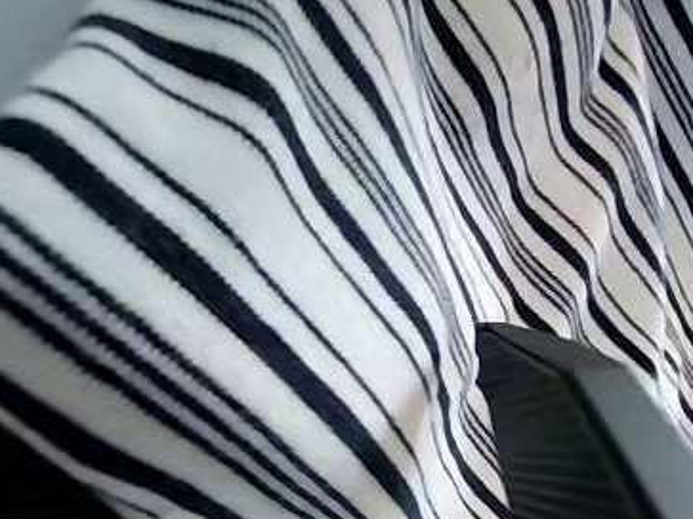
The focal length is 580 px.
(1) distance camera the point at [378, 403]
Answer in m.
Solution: 0.083 meters.
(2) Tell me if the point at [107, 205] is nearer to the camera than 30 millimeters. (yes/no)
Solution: No.
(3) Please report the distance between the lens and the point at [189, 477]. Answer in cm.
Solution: 6.7 centimeters.
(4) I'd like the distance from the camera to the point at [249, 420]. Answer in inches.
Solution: 2.7 inches.
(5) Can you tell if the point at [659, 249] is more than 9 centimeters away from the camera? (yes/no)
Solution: Yes.
